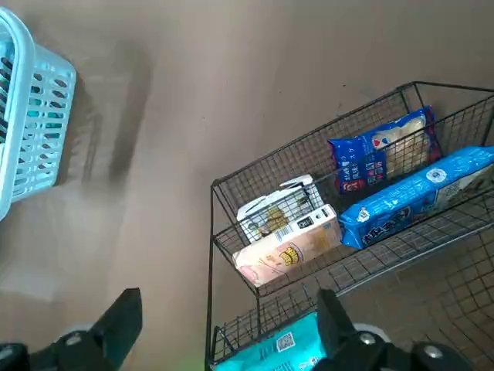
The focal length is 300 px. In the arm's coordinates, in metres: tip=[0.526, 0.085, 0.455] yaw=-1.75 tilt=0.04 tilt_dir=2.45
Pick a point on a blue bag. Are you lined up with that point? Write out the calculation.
Blue bag: at (458, 177)
Where the gripper would land: (249, 180)
Error right in the image: about 0.273 m
Error up in the image: about 0.030 m
Image right, in the arm's axes = (cos(yaw), sin(yaw)) = (cos(-1.75), sin(-1.75)) = (-0.178, -0.984)
Image up, in the arm's axes = (-sin(yaw), cos(yaw)) = (0.984, -0.178)
Move = error right * image right + error up * image up = 0.273 * (-0.178, -0.984) + 0.030 * (0.984, -0.178) = (-0.019, -0.274) m
Target = tip + move = (0.526, 0.085) + (-0.019, -0.274) = (0.507, -0.189) m
Distance to move = sqrt((-0.019)^2 + (-0.274)^2) = 0.275 m
Lined up (within 0.02 m)? 0.275 >= 0.02, so no
